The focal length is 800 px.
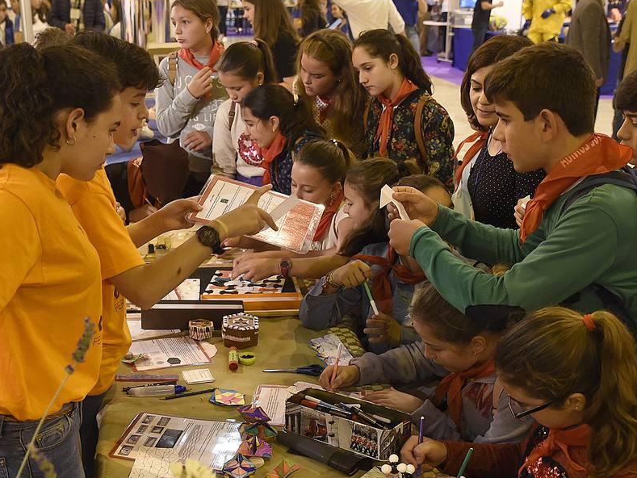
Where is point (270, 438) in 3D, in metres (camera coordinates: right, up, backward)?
(-0.12, -0.50, -1.97)

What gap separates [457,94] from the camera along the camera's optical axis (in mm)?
12572

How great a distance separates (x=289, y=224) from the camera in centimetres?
286

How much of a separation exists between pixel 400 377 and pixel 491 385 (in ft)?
1.08

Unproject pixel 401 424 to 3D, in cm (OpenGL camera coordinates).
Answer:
(19, -43, -187)

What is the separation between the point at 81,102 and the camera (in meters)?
1.61

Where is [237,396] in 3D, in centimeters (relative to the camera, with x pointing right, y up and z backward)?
(-22, -43, -218)

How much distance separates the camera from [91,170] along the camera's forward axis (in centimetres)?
169

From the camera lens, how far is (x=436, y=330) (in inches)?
82.9

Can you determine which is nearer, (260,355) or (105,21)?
(260,355)

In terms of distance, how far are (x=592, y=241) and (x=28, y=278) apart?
116 centimetres

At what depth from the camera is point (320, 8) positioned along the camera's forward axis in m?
10.5

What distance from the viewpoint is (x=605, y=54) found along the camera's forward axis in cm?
832

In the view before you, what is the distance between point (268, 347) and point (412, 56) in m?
1.58

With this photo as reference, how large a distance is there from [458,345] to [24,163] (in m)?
1.17

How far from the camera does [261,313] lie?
9.11ft

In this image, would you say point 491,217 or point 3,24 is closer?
point 491,217

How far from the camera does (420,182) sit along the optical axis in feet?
8.90

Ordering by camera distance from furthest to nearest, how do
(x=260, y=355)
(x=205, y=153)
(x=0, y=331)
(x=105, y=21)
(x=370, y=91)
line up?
(x=105, y=21), (x=205, y=153), (x=370, y=91), (x=260, y=355), (x=0, y=331)

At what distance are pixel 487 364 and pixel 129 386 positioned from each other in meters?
0.99

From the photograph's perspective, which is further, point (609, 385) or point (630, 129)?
point (630, 129)

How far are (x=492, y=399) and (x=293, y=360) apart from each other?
2.12ft

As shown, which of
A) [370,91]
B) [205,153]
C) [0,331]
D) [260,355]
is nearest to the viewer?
[0,331]
